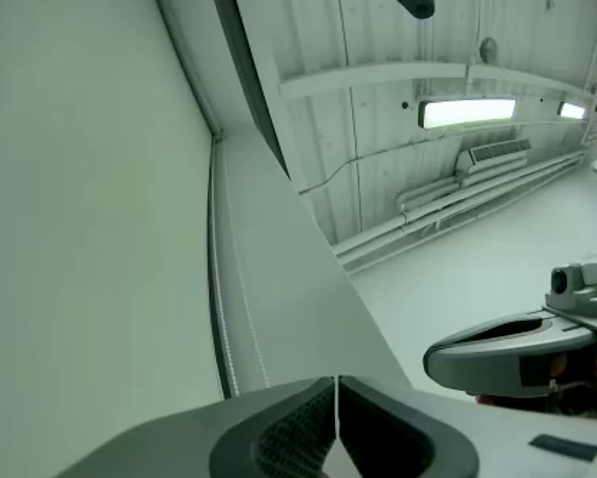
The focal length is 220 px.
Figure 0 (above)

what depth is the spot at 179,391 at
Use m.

Approximately 0.2 m

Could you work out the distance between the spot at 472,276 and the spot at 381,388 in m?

Approximately 2.5 m

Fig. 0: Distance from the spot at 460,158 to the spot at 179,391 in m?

Approximately 2.8 m

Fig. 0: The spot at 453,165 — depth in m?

Approximately 2.0 m

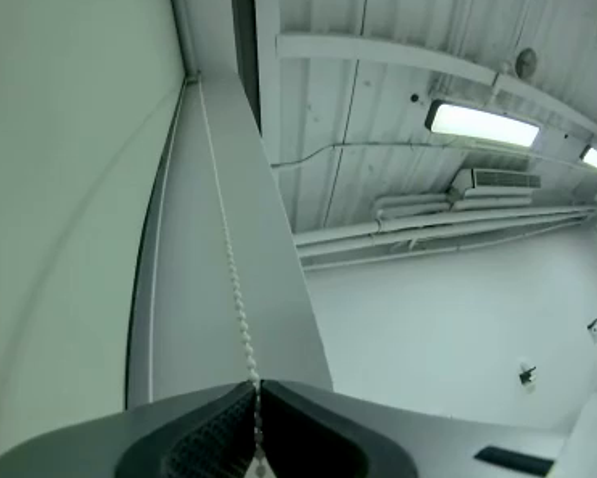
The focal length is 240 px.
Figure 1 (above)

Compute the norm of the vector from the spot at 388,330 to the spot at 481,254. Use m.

Approximately 1.5 m

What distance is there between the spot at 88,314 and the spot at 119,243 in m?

Approximately 0.1 m

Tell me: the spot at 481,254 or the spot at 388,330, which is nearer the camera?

The spot at 388,330

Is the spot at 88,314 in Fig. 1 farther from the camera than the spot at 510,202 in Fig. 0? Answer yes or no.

No

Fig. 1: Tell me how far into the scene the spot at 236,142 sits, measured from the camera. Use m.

Approximately 0.5 m

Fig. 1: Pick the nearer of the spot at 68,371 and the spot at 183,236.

The spot at 68,371

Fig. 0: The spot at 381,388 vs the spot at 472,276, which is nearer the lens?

The spot at 381,388

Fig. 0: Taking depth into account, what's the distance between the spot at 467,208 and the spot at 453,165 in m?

Approximately 0.5 m

